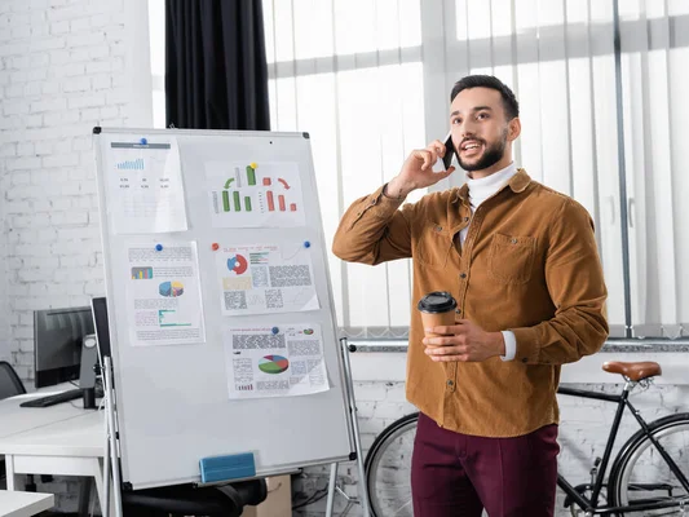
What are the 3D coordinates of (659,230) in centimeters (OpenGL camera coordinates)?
(125, 11, -302)

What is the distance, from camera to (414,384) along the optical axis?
1906mm

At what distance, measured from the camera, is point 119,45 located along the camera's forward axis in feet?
12.3

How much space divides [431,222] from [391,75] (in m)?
1.57

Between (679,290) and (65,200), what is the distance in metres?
2.89

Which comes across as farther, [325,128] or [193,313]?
[325,128]

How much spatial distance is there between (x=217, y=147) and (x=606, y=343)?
68.7 inches

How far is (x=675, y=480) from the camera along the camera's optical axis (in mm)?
3006

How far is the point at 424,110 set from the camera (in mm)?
3292

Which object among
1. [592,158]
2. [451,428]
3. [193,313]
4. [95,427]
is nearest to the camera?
[451,428]

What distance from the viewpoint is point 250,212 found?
227 centimetres

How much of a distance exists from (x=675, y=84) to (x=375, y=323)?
5.10ft

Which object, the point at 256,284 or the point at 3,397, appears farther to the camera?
the point at 3,397

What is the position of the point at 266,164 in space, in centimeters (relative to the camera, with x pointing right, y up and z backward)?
(-24, 29, -233)

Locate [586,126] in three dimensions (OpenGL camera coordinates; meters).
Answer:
(0.98, 0.54, -3.09)

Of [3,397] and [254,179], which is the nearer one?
[254,179]

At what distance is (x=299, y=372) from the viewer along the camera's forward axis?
7.22 feet

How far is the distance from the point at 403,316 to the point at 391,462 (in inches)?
25.4

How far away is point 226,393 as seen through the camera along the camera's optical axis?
212cm

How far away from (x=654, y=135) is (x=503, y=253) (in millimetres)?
1597

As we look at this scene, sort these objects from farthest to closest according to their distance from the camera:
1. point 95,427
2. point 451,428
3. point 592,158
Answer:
point 592,158 → point 95,427 → point 451,428

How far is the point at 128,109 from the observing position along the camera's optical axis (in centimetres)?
374

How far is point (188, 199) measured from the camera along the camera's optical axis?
7.24 ft
